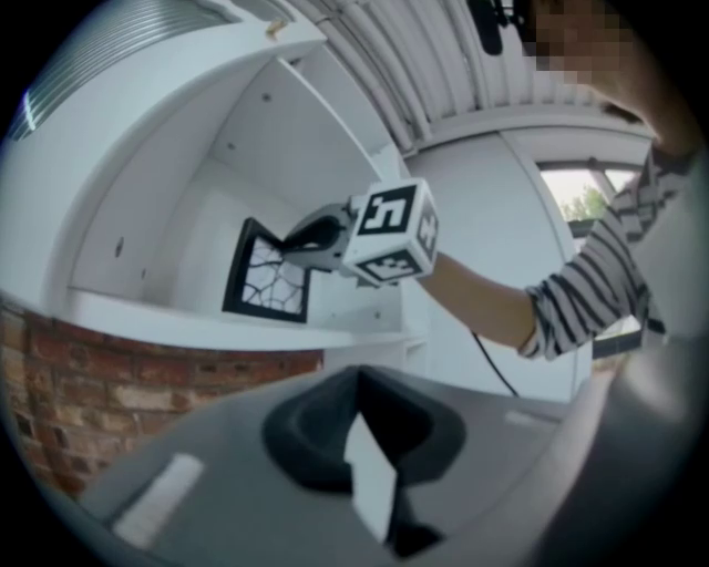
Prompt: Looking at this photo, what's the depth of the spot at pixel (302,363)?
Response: approximately 0.468 m

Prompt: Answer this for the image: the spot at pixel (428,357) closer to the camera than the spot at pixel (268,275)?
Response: no

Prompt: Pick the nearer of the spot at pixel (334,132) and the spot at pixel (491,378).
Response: the spot at pixel (334,132)

